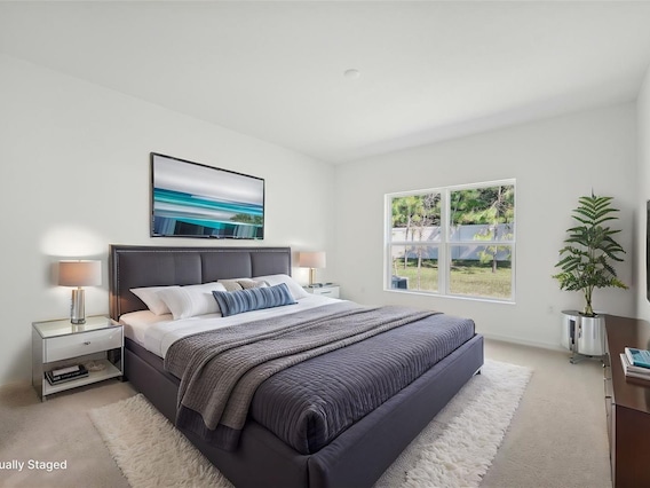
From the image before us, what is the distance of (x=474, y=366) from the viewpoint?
9.20ft

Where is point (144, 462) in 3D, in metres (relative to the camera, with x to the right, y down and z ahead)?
(-1.00, 1.20, 1.81)

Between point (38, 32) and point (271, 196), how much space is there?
2.79 metres

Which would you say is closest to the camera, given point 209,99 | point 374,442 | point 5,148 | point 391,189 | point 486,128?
point 374,442

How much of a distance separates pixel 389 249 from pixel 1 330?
179 inches

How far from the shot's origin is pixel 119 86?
3.11 meters

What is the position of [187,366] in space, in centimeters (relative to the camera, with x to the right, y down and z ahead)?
(-86, 76, 203)

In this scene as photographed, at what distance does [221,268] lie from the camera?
3.89m

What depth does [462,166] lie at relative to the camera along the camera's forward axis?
14.4ft

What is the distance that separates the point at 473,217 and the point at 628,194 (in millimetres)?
1576

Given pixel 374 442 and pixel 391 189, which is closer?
pixel 374 442

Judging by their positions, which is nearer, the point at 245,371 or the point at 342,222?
the point at 245,371

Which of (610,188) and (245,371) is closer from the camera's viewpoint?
(245,371)

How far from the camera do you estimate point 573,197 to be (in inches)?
143

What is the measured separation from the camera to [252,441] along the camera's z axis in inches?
60.3

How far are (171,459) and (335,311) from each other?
1734 millimetres

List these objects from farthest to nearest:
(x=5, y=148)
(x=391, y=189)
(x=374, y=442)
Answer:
(x=391, y=189) → (x=5, y=148) → (x=374, y=442)

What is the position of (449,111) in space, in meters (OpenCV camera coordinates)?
(1.37, -1.45, 3.57)

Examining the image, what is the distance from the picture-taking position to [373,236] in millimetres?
5343

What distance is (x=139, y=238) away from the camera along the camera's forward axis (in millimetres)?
3404

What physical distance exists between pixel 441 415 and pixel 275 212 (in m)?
3.34

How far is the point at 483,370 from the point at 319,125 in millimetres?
3220

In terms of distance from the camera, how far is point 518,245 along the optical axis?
3.99 meters
